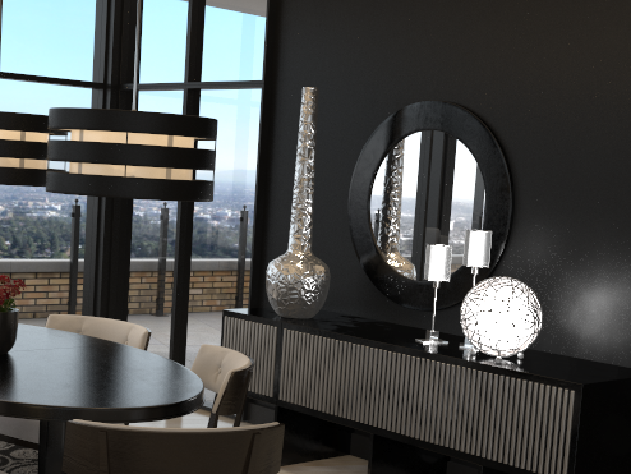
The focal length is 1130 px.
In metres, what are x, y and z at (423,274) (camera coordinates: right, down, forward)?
(0.55, 0.19, 5.85)

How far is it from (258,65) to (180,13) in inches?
33.9

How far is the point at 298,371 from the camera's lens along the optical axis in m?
5.66

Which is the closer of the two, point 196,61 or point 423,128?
point 423,128

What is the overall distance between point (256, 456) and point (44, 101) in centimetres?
483

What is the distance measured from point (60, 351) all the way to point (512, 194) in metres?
2.32

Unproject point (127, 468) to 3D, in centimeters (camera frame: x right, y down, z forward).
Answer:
(-52, 64, 306)

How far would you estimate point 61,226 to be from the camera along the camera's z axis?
7625 millimetres

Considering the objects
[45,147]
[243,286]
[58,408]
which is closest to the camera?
[58,408]

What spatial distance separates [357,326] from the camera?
578 centimetres

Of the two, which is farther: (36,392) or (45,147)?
(45,147)

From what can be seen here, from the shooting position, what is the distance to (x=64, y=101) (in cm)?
756

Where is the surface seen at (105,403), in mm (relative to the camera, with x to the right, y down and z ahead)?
(-660, 522, 3488)

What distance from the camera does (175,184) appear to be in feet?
11.2

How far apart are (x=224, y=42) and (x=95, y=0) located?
47.4 inches

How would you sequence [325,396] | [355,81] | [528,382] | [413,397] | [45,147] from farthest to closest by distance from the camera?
[355,81]
[325,396]
[413,397]
[528,382]
[45,147]

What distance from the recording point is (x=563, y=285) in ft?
17.3

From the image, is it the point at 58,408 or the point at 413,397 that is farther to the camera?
the point at 413,397

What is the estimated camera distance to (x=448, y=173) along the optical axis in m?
5.74

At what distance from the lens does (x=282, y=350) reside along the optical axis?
574 cm

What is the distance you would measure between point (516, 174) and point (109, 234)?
3.32 metres

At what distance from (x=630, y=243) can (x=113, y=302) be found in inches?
155

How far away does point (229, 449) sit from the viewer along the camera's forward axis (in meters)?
3.12
